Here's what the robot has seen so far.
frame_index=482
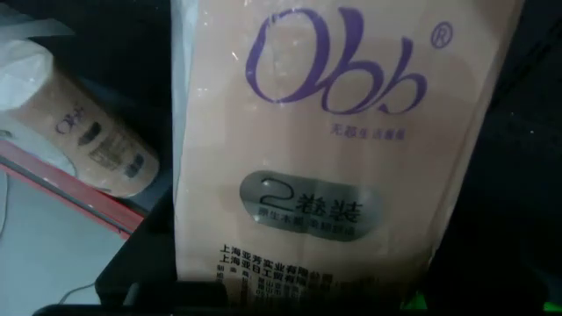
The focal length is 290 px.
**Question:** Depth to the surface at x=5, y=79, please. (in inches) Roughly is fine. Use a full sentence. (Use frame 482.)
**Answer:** The scene depth at the surface at x=5, y=79 is 8 in.

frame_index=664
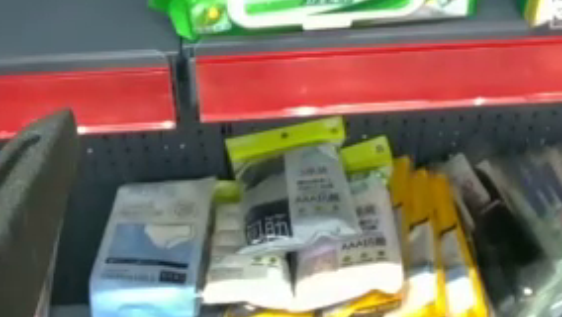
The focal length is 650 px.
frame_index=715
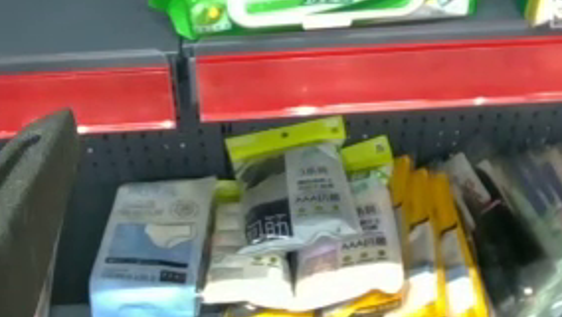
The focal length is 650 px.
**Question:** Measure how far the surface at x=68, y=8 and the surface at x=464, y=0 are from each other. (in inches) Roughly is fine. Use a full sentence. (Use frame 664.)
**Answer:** The surface at x=68, y=8 and the surface at x=464, y=0 sit about 10 in from each other.

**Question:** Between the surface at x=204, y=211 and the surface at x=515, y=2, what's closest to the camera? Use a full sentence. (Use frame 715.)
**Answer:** Checking the surface at x=204, y=211 against the surface at x=515, y=2, the one with less depth is the surface at x=515, y=2.

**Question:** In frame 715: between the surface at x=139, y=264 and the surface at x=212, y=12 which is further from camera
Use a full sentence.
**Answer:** Of the surface at x=139, y=264 and the surface at x=212, y=12, the camera is farther from the surface at x=139, y=264.

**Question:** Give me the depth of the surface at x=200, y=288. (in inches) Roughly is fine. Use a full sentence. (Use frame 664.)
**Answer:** The surface at x=200, y=288 lies at roughly 29 in from the camera.

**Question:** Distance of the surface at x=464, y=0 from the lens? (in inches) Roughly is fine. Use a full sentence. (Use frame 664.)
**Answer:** Measured from the camera, the surface at x=464, y=0 is 16 in away.

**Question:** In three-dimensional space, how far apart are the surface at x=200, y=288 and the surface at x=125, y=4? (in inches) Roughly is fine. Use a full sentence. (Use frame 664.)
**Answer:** The Euclidean distance from the surface at x=200, y=288 to the surface at x=125, y=4 measures 16 in.

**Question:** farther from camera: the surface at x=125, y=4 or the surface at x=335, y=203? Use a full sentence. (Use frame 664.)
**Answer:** Seen from the camera, of the surface at x=125, y=4 and the surface at x=335, y=203 the further one is the surface at x=335, y=203.

